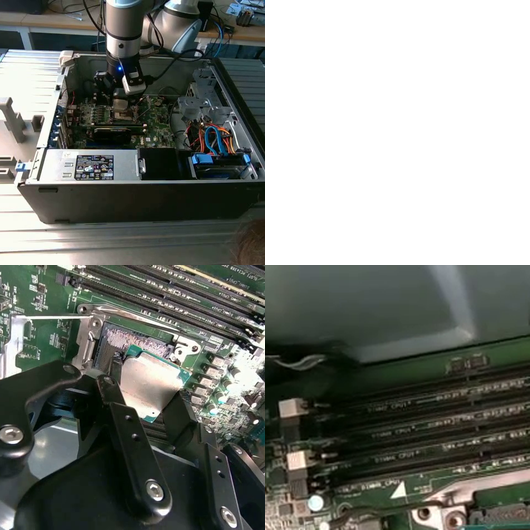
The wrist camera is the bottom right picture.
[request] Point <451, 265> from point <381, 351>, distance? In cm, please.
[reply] The distance is about 9.2 cm.
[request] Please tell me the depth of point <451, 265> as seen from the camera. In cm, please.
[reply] That's 11.5 cm.
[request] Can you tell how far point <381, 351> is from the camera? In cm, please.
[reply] Roughly 20.5 cm.
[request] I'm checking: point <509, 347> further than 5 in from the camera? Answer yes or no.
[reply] Yes
